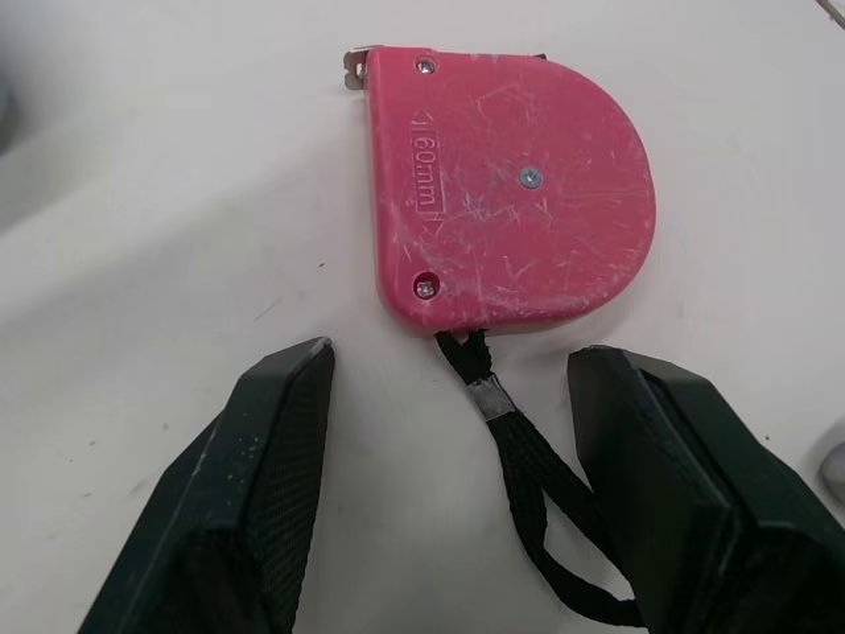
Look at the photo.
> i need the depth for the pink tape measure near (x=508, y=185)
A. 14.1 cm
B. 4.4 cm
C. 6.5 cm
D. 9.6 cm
D. 9.6 cm
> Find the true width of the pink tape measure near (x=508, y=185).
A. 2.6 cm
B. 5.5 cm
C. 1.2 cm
B. 5.5 cm
